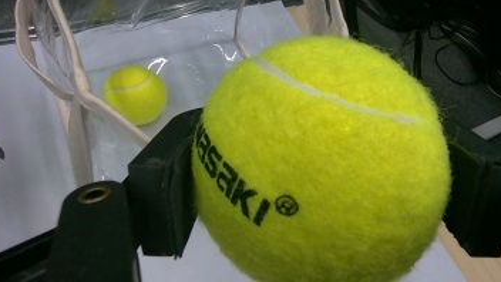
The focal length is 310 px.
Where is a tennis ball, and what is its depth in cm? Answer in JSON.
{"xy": [320, 164], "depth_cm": 5.9}
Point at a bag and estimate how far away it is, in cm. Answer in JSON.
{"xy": [174, 7], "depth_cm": 42.6}
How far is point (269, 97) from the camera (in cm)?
6.6
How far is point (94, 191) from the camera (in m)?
0.066
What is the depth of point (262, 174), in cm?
6.2
